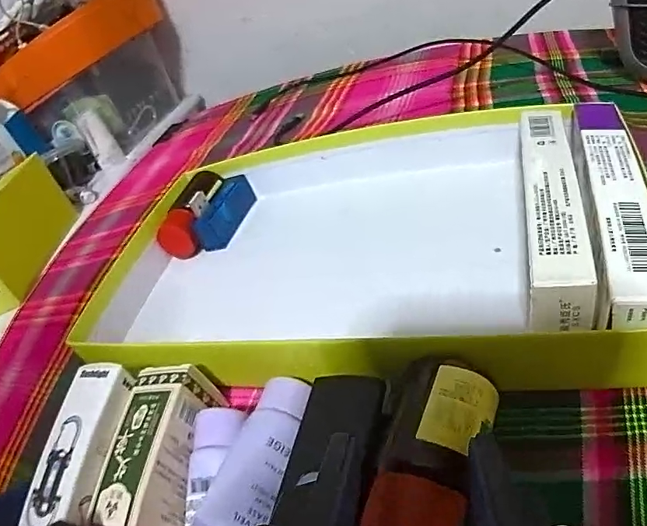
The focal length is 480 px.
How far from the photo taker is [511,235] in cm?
20.5

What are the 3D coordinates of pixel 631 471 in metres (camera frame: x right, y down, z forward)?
(0.092, 0.063, 0.113)

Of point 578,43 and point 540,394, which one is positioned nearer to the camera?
point 540,394

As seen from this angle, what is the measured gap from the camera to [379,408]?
0.484 feet

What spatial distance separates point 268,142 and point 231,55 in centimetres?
37.5

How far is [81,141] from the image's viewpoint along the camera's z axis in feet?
1.943

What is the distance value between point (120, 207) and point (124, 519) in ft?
1.243

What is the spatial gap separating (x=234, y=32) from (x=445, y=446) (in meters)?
0.707

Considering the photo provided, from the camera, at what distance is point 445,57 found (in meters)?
0.421

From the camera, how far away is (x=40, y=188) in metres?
0.469

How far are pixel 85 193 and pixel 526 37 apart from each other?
0.514 meters

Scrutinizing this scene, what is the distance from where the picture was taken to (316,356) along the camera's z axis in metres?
0.167

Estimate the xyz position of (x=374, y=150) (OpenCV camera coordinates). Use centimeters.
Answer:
(2.8, -6.6, 27.7)

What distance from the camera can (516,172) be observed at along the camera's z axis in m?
0.238

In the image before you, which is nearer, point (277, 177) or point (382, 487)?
point (382, 487)

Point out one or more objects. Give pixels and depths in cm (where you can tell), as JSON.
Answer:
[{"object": "brown bottle", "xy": [435, 457], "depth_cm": 11.8}, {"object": "black case", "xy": [333, 433]}]

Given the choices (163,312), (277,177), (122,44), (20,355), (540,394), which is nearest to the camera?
(540,394)

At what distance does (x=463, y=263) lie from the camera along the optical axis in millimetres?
204
